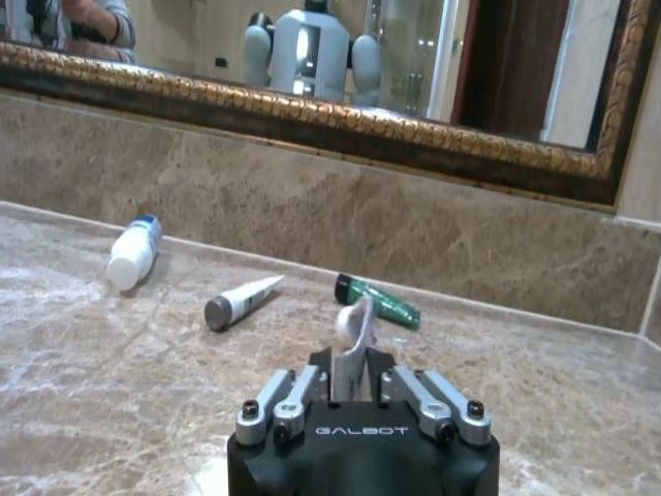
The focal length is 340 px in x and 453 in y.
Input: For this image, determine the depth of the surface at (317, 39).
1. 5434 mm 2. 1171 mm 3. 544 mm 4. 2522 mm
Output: 2.
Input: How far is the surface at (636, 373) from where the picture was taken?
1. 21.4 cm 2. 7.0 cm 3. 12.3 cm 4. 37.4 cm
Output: 4.
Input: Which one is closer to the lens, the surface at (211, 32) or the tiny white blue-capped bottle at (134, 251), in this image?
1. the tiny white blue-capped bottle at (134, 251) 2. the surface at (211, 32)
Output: 1.
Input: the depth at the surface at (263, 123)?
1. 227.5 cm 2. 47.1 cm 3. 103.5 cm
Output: 2.
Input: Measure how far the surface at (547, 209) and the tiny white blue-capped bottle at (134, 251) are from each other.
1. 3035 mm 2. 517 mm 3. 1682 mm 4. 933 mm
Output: 2.
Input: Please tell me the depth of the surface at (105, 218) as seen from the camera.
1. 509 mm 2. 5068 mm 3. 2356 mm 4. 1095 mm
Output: 1.
